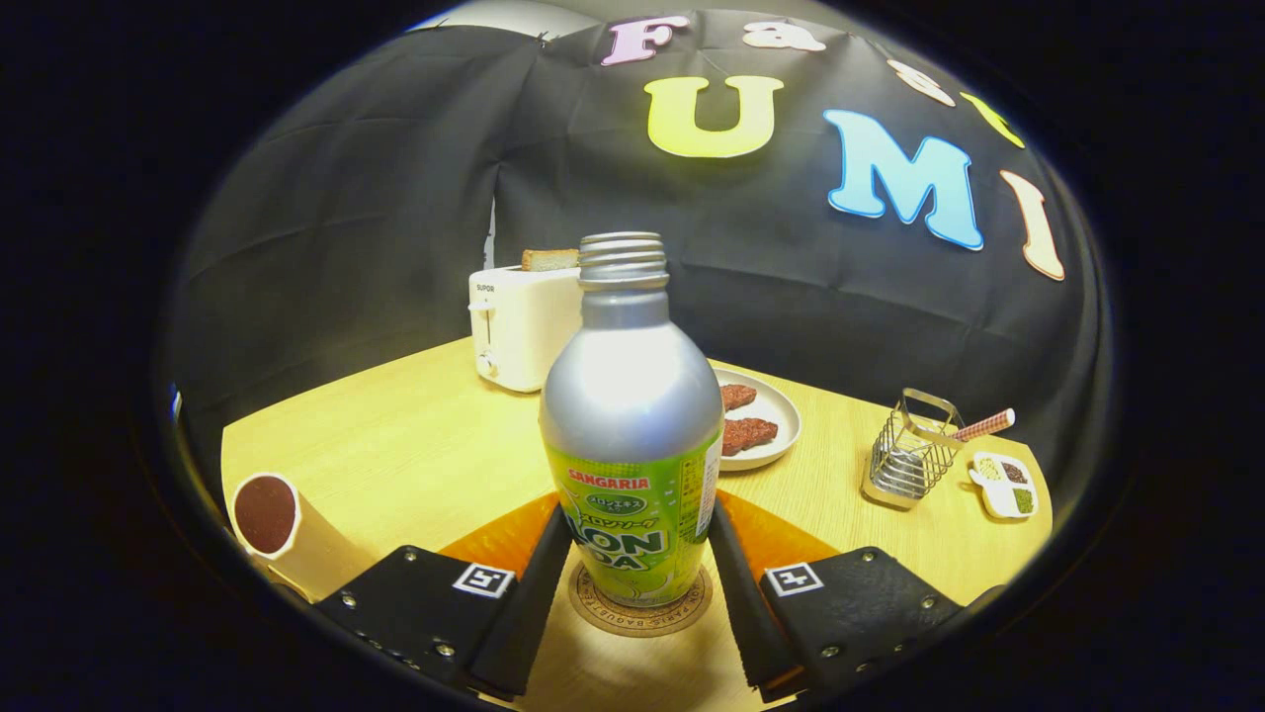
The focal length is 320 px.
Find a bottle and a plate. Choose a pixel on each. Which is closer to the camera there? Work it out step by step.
Bottle: pixel (630, 399), depth ≈ 8.5 cm
Plate: pixel (771, 406), depth ≈ 36.3 cm
Compare the depths: 8.5 < 36.3
Closer to the camera: bottle
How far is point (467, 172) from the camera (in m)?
0.716
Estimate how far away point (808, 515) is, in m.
0.218
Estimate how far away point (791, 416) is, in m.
0.326
